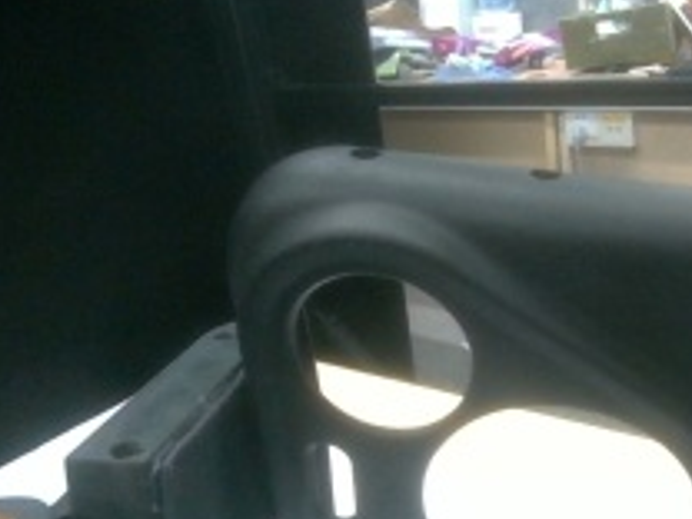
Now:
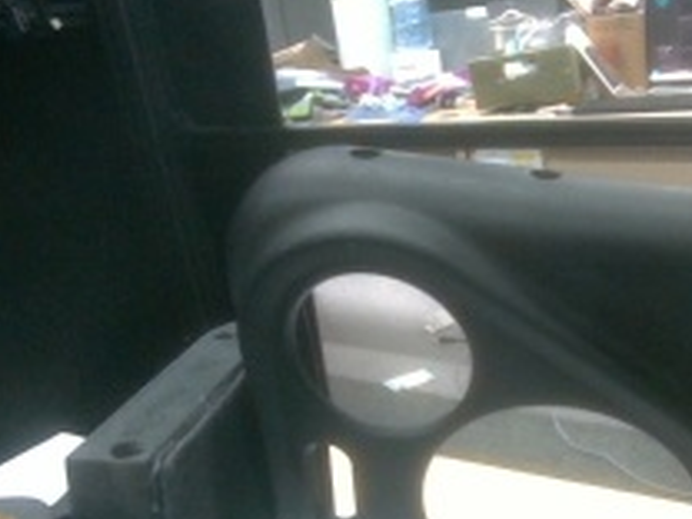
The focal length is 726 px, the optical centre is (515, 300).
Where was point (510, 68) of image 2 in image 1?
[602, 27]
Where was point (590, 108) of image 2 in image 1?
[685, 69]
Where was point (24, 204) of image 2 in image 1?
[130, 157]
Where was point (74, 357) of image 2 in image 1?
[173, 306]
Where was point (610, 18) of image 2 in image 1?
out of view
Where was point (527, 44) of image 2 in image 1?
[620, 2]
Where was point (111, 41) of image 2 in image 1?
out of view
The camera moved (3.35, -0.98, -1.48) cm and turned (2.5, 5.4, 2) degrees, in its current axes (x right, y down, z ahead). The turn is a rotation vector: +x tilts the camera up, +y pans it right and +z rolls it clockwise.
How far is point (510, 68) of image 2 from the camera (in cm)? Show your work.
Same point in image 1: (602, 27)
Lens distortion: small
Corrected for the turn = (602, 27) rotated by (-2.5, -5.4, -2) degrees = (524, 63)
Disparity in x = 524 - 510 = 14 px
Pixels from centre = 524 - 515 = 9 px
Depth = (focal length * move right - pixels from centre * move ahead) / disparity = (726 * 3.35 - 9 * (-1.48)) / 14 = (2432.1 - (-13.32)) / 14 = 2445.42 / 14 = 174.7 cm
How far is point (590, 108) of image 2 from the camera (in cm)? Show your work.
Same point in image 1: (685, 69)
Lens distortion: small
Corrected for the turn = (685, 69) rotated by (-2.5, -5.4, -2) degrees = (605, 103)
Disparity in x = 605 - 590 = 15 px
Pixels from centre = 605 - 515 = 90 px
Depth = (focal length * move right - pixels from centre * move ahead) / disparity = (726 * 3.35 - 90 * (-1.48)) / 15 = (2432.1 - (-133.2)) / 15 = 2565.3 / 15 = 171.0 cm
